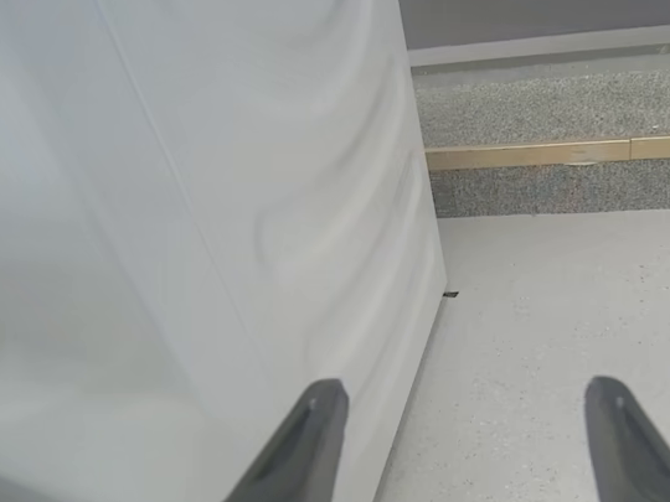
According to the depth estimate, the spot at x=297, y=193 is 426 mm from the camera.
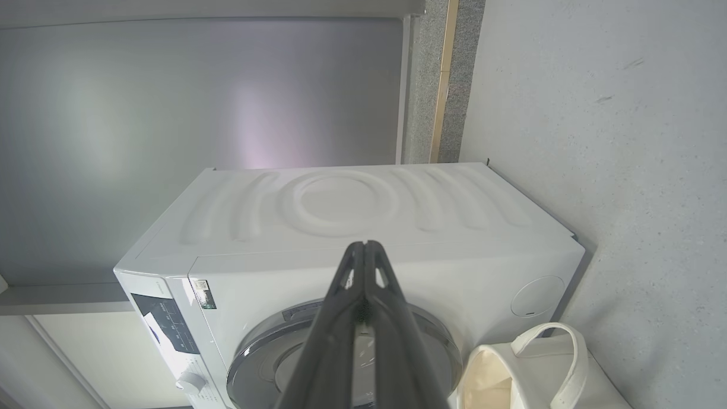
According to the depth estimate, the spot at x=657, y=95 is 406 mm from the camera.
